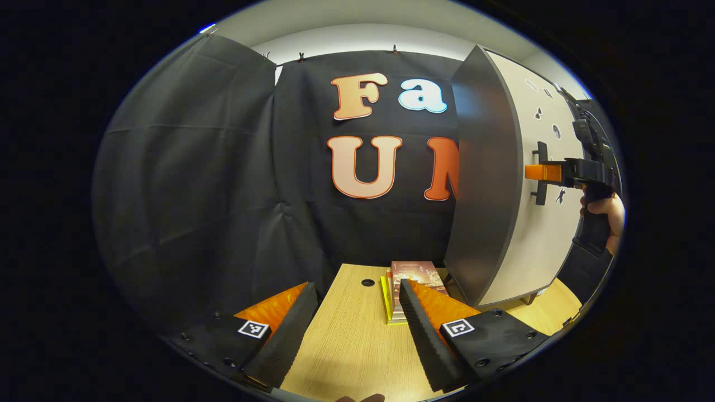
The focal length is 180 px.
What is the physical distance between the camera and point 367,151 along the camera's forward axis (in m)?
0.762

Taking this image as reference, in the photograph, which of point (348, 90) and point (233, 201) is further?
point (348, 90)

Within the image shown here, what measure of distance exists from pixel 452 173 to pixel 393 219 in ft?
1.159

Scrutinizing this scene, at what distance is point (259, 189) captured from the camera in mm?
673

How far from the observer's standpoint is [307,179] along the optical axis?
83.1 centimetres

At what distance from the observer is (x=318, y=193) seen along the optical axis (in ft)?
2.768

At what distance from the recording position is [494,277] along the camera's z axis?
30.3 cm

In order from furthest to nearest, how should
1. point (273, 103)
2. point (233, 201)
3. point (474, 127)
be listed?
point (273, 103)
point (233, 201)
point (474, 127)

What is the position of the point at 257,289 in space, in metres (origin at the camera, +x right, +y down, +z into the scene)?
(-0.468, 0.440, 0.636)

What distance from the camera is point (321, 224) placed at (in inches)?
34.68

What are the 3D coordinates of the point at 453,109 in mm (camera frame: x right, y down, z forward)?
(449, -520, 669)

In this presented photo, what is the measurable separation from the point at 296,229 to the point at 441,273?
2.410ft

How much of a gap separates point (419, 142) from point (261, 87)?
0.793 metres

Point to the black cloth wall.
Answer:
[195, 184]

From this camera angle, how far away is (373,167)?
2.542 ft

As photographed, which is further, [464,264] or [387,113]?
[387,113]

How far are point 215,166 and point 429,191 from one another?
2.826 ft

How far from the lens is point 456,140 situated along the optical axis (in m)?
0.695
